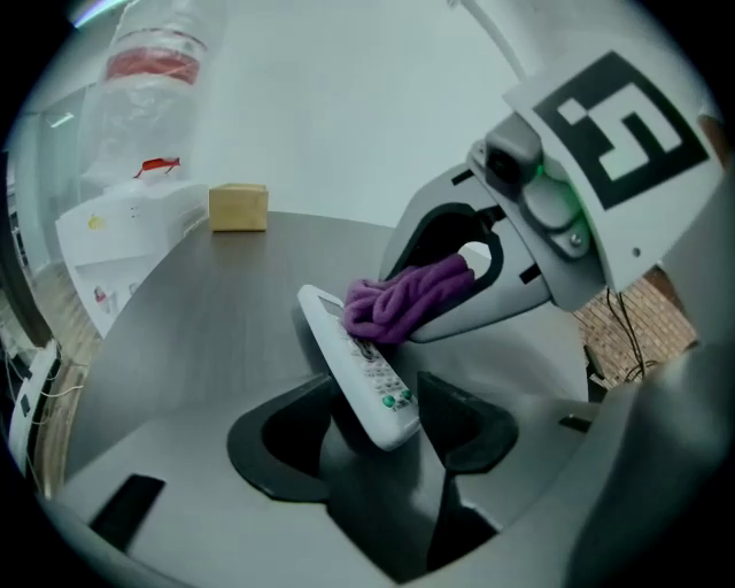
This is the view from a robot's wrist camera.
I need to know which is nearer the camera, point 497,198 or point 249,295.
=> point 497,198
Say the depth of the remote control at 358,365. Roughly is fine.
=> 96 mm
I want the one farther from the camera, point 332,249 or point 479,191.
=> point 332,249
I need the actual distance from point 497,198 to the remote control at 358,365, not the on-screen one. Roughly is fine.
=> 142 mm
Would you say point 431,340 lies more than 60 mm from where the camera is? True or false?
=> true
